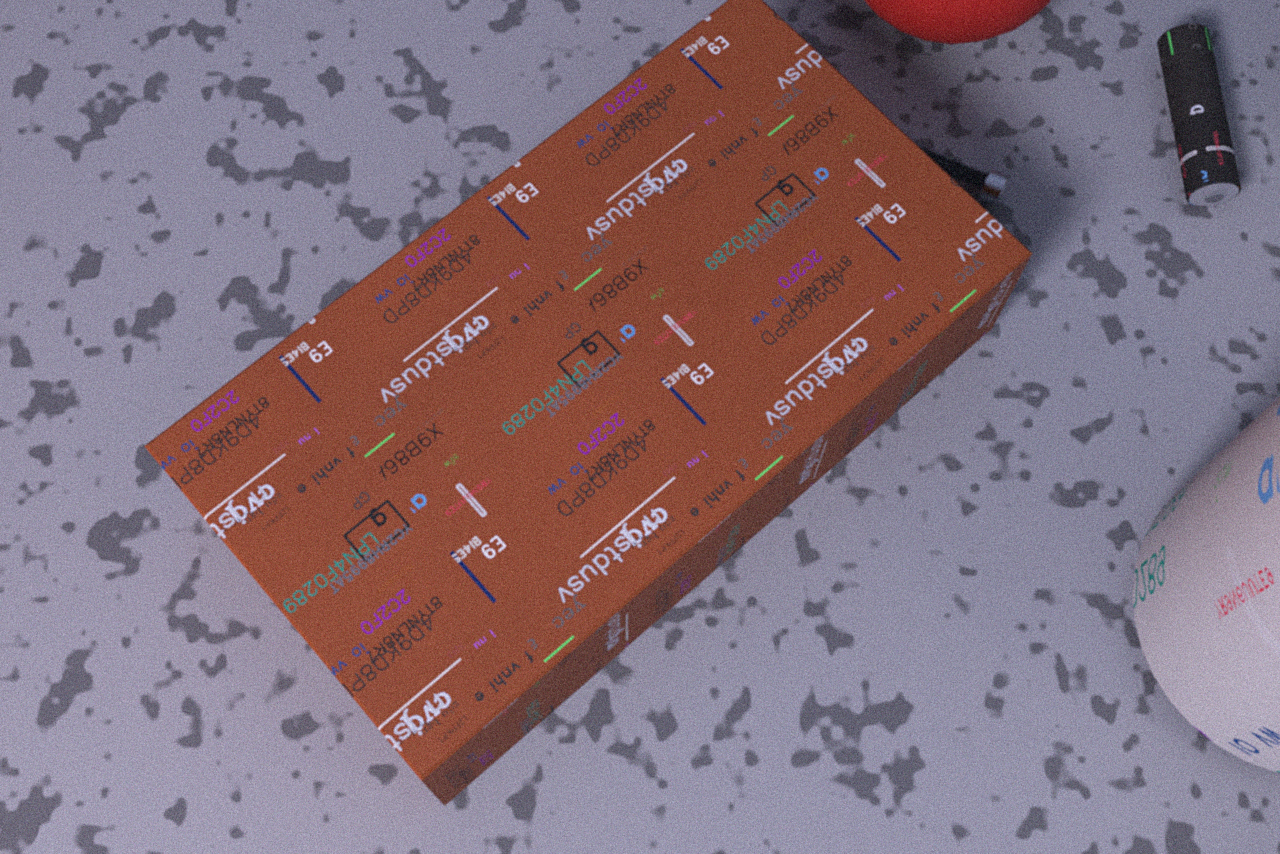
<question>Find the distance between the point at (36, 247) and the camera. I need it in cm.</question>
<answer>43.6</answer>
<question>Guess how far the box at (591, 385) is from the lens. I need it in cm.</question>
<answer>37.2</answer>
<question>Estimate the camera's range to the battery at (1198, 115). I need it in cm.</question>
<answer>43.6</answer>
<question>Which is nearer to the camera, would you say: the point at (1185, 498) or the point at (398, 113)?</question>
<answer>point at (1185, 498)</answer>
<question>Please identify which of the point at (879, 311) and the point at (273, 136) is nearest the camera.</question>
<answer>point at (879, 311)</answer>
